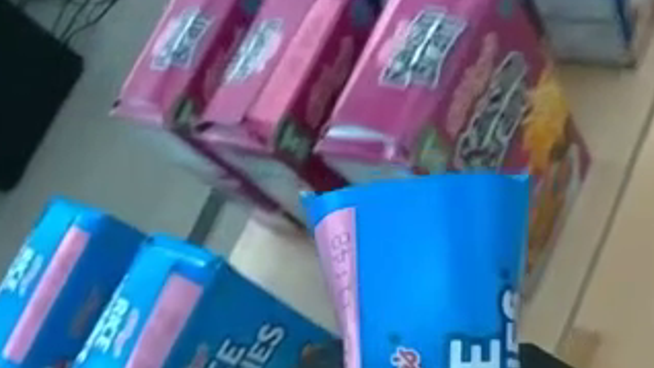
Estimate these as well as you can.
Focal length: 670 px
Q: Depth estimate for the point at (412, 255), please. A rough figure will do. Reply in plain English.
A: Measured from the camera, the point at (412, 255) is 3in away.
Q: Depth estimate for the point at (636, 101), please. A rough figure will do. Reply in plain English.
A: Measured from the camera, the point at (636, 101) is 12in away.
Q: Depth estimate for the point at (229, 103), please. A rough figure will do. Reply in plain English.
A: Measured from the camera, the point at (229, 103) is 10in away.
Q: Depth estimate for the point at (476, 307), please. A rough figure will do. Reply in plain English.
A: Measured from the camera, the point at (476, 307) is 3in away.
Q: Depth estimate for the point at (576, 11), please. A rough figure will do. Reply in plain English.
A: Measured from the camera, the point at (576, 11) is 12in away.
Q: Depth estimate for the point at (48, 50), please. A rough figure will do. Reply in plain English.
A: Measured from the camera, the point at (48, 50) is 98in away.
